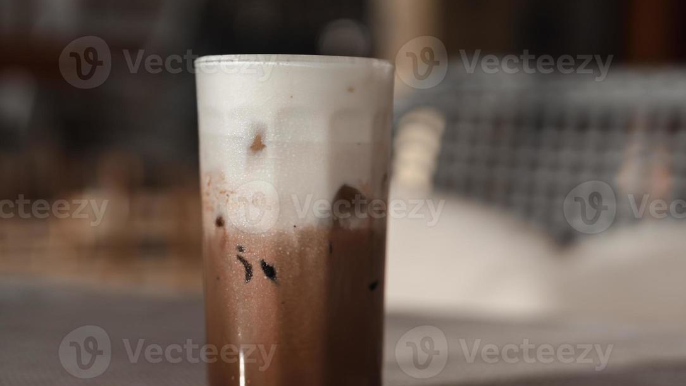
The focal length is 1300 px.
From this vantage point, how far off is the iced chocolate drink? 19 in
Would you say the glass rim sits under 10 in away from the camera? nope
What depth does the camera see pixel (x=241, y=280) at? 20 in
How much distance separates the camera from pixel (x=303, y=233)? 19 in
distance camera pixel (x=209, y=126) 20 in
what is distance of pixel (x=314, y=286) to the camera 19 in
